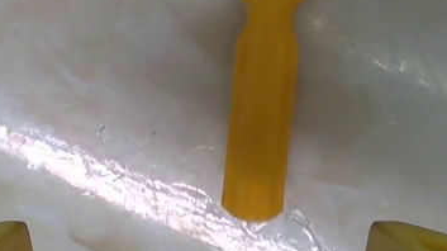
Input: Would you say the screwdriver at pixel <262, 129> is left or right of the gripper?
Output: right
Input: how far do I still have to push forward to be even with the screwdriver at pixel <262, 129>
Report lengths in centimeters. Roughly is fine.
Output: 4
